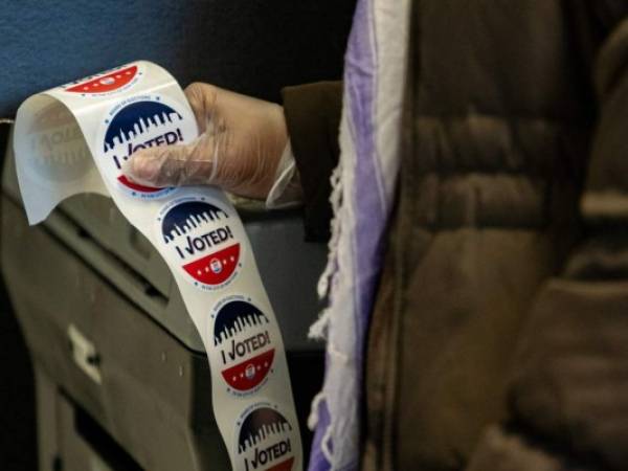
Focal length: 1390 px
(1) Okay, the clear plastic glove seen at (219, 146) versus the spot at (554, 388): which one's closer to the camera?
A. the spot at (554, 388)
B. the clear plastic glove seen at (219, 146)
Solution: A.
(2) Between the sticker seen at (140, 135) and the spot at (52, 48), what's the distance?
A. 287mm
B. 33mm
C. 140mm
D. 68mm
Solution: D.
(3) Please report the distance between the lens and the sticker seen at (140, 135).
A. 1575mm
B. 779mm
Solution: B.
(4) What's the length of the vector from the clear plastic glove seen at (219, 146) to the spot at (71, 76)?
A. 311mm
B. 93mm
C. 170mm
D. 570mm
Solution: B.
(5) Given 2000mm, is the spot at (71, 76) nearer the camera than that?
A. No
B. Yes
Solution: B.
